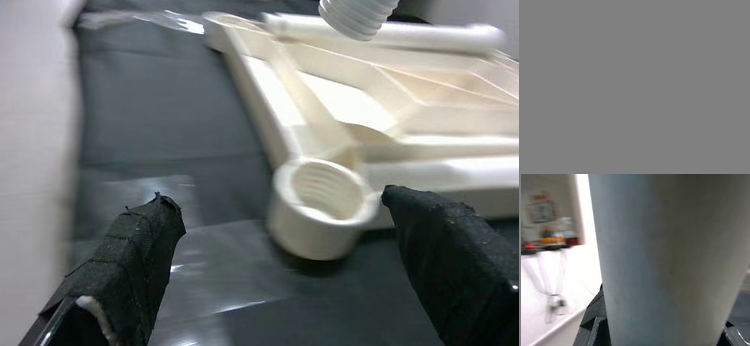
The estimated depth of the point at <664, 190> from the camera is 4 centimeters.
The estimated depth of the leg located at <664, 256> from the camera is 5 centimeters.
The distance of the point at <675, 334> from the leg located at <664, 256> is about 3 centimeters.
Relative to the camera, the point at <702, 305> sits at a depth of 5 centimeters.
